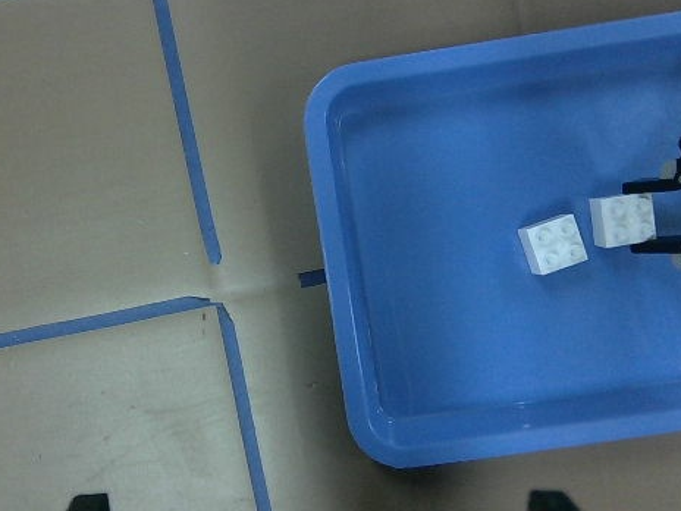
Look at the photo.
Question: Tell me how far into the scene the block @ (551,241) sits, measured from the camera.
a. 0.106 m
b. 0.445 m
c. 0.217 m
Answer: b.

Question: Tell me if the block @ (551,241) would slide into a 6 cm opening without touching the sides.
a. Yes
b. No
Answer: a.

